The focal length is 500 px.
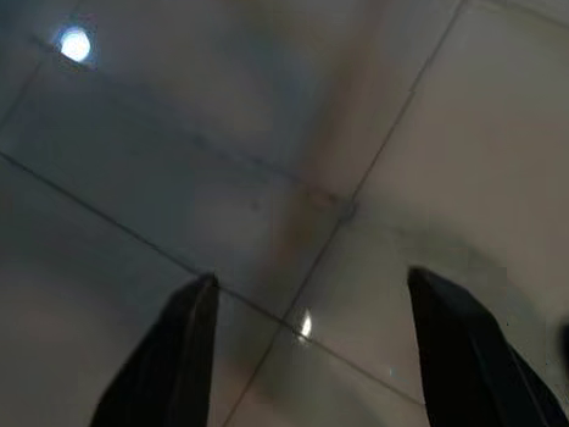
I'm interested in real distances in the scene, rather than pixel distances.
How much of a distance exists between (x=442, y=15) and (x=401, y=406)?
60.1cm

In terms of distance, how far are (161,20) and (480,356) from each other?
36.52 inches

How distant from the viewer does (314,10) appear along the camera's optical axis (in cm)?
86.3

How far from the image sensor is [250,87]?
2.807ft

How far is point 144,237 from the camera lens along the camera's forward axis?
827 millimetres

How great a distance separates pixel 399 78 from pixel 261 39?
0.24 m

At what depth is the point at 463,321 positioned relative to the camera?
8.6cm

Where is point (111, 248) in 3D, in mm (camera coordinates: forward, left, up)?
(826, 284, -58)

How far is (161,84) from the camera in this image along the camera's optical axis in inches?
34.43

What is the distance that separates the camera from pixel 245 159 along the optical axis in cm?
83.1

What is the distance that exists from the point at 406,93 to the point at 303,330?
400 mm

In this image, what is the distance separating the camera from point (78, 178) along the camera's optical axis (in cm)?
87.1

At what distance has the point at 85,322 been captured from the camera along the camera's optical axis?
32.01 inches

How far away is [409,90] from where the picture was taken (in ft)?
2.63

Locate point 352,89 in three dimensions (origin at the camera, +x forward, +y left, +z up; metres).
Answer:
(0.824, -0.110, 0.199)

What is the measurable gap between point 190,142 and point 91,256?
0.25 metres

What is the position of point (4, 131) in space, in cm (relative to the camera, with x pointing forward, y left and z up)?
(91.0, 50.7, 14.8)

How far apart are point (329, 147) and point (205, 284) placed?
2.361ft
